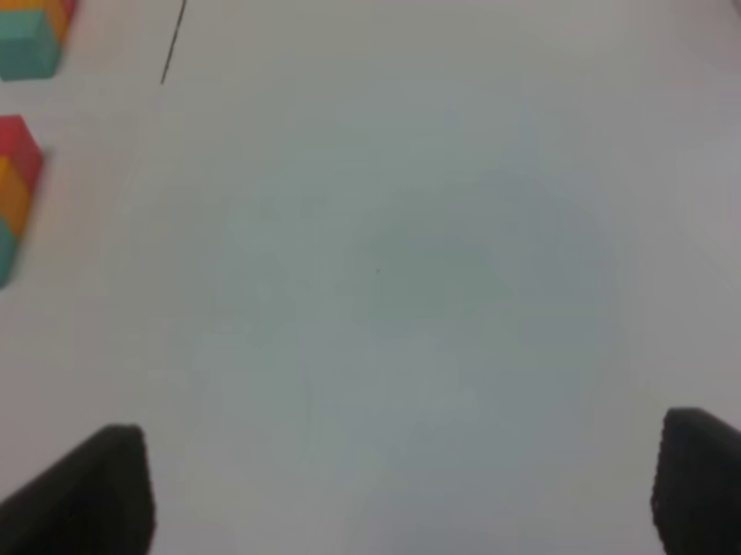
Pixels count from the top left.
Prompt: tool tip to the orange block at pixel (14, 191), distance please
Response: roughly 0.408 metres

